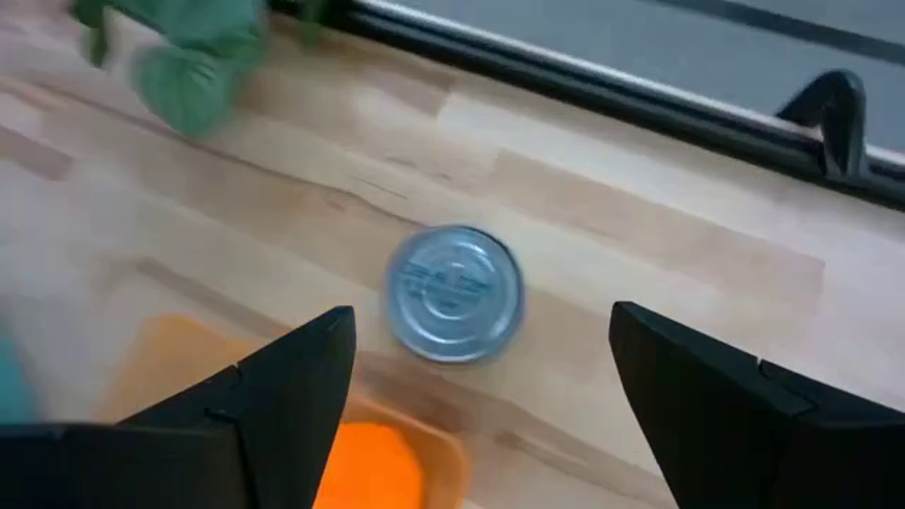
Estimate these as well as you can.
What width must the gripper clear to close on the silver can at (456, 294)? approximately 0.080 m
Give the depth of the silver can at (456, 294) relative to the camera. approximately 0.267 m
